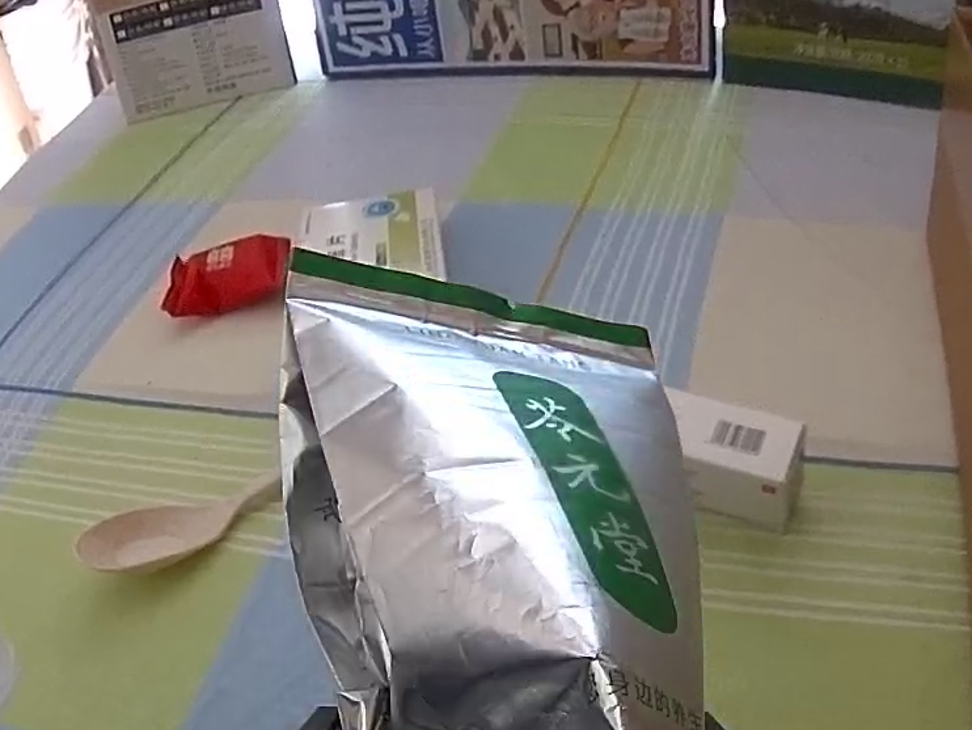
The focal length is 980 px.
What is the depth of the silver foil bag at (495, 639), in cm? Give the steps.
Actual size ~ 5.2 cm
Endpoints: (318, 637), (702, 643)
Size in the image = sqrt((702 - 318)**2 + (643 - 637)**2) = 384 px
Depth = focal length * actual size / size in the image = 980 * 5.2 / 384 = 13.3 cm
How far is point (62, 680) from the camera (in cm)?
32.8
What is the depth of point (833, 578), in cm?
33.0
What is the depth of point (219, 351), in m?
0.452
